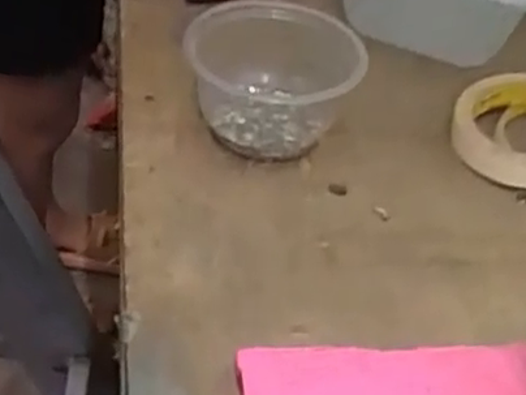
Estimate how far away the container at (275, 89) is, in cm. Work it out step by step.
Endpoints: (184, 56), (368, 56)
True size ≈ 12.4 cm
Size in the image = 368 - 184 = 184 px
Focal length ≈ 850 px
Distance from the camera = focal length · true size / size in the image = 850 · 12.4 / 184 = 57.3 cm
